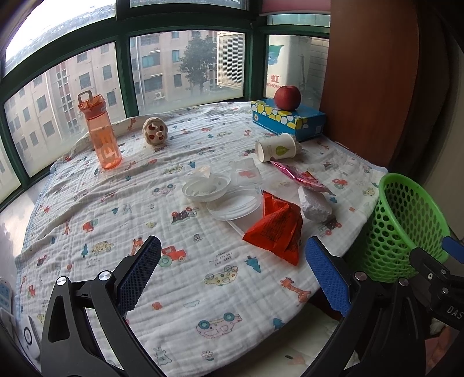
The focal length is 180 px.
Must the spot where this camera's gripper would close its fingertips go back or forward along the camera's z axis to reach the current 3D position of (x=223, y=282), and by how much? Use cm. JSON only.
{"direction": "forward", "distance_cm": 8.8}

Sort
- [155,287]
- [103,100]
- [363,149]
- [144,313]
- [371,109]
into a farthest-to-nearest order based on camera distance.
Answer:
[363,149] > [371,109] > [103,100] > [155,287] > [144,313]

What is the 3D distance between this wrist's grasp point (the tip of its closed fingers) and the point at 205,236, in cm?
16.2

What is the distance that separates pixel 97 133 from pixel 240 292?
486mm

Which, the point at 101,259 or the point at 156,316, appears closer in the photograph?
the point at 156,316

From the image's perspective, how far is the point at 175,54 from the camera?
570mm

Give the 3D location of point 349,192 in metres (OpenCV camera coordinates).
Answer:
(0.262, 0.012, 0.342)

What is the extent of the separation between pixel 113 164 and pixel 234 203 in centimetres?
37.2

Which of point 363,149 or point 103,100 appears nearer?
point 103,100

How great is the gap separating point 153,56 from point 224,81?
39.0cm

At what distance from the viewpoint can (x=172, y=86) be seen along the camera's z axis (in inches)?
25.85

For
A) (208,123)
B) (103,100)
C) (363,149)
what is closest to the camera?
(103,100)

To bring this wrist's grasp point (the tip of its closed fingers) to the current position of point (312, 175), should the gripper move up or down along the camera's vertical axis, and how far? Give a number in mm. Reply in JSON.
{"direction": "up", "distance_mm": 61}

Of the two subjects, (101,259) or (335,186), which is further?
(335,186)

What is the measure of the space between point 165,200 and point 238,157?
0.695 ft

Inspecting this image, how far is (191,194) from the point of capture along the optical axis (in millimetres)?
324

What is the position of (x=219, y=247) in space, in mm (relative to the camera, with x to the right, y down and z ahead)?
(-22, 91, 264)

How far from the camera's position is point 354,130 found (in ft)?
1.49

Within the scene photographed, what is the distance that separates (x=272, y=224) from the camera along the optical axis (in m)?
0.24

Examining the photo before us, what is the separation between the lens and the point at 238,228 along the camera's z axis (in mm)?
288

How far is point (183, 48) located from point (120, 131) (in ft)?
1.44

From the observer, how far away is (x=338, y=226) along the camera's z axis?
278 mm

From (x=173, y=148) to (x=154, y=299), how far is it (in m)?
0.41

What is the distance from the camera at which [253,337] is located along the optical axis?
0.16 meters

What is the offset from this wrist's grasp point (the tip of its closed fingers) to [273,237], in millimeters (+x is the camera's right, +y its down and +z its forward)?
(55, 33, 104)

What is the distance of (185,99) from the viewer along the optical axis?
2.390 feet

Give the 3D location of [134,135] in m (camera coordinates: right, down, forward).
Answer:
(-0.371, -0.195, 0.584)
